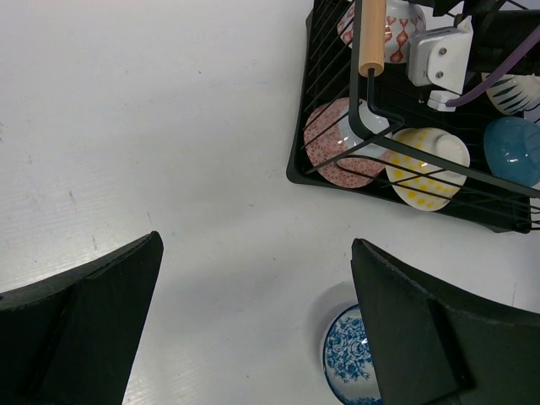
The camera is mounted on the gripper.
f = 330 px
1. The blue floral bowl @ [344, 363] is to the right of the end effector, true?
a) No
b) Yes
b
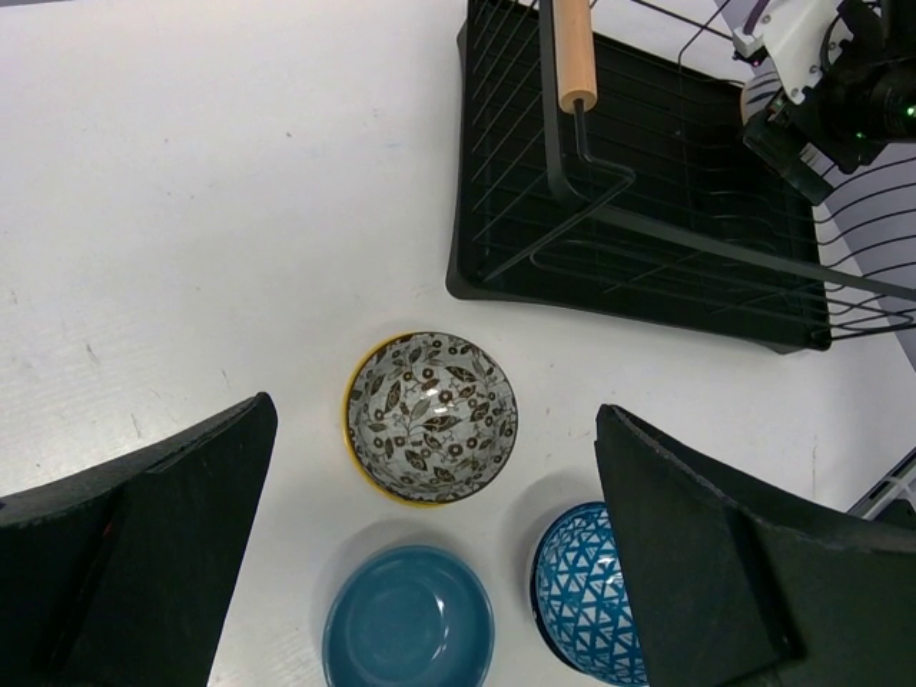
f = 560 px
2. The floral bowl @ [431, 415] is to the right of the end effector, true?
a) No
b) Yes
a
